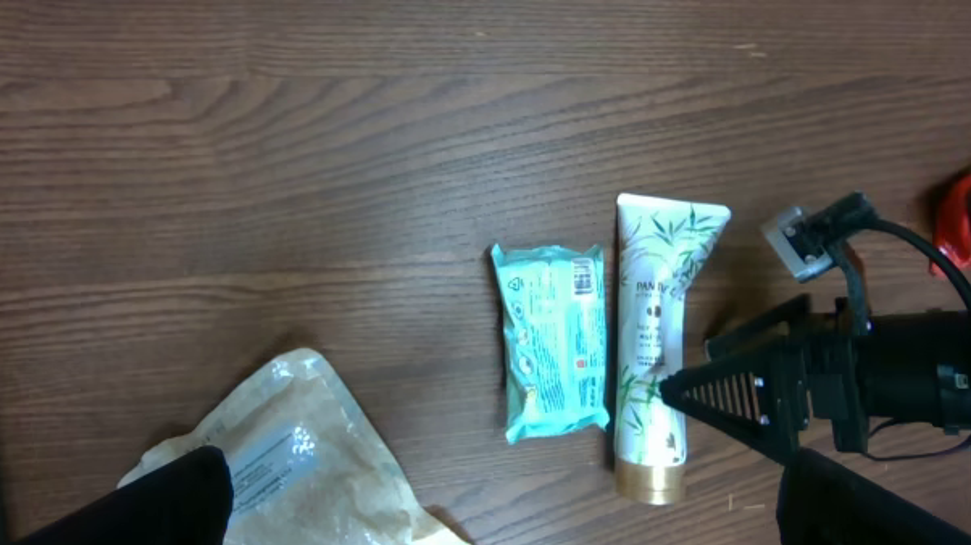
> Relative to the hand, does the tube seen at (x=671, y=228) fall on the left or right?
Right
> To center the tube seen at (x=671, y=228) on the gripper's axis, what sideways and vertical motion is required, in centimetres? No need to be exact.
Right by 12 centimeters, then down by 5 centimeters
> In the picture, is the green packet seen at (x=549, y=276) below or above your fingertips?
Above
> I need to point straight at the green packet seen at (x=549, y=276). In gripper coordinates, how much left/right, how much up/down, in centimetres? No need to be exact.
Right by 3 centimeters, then down by 7 centimeters
